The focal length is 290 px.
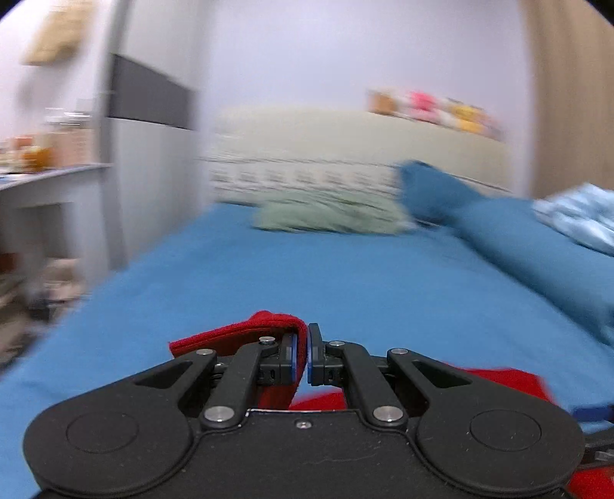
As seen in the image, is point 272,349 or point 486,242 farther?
point 486,242

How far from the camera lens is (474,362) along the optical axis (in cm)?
40.4

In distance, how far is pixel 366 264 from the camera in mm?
816

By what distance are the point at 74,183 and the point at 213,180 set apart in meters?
0.97

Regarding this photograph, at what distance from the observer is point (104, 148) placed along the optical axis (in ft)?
2.33

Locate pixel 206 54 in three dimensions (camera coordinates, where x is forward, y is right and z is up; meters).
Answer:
(1.330, -0.604, 1.315)

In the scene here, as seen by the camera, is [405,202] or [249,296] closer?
[249,296]

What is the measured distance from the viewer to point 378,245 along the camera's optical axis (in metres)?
1.01

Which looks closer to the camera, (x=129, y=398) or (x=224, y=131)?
(x=129, y=398)

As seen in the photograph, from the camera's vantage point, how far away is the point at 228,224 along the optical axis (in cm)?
113.3

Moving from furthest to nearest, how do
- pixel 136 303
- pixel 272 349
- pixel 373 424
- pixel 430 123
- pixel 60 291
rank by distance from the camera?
1. pixel 430 123
2. pixel 60 291
3. pixel 136 303
4. pixel 272 349
5. pixel 373 424

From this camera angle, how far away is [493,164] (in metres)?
1.41

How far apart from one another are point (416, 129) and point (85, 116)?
1572mm

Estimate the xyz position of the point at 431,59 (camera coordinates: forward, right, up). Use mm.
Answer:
(1289, 787, 1283)

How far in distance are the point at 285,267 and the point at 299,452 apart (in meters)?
0.72

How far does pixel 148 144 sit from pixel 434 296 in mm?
1168

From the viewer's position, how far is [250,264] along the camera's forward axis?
77.8 cm

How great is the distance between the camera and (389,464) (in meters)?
0.04

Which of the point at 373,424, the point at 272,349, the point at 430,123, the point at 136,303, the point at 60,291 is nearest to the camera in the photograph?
the point at 373,424

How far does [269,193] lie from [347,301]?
103.5cm

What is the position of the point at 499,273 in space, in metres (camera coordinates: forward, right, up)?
(0.784, 0.646, -0.022)

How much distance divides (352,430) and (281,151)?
1546mm

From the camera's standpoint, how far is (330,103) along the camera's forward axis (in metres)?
1.42
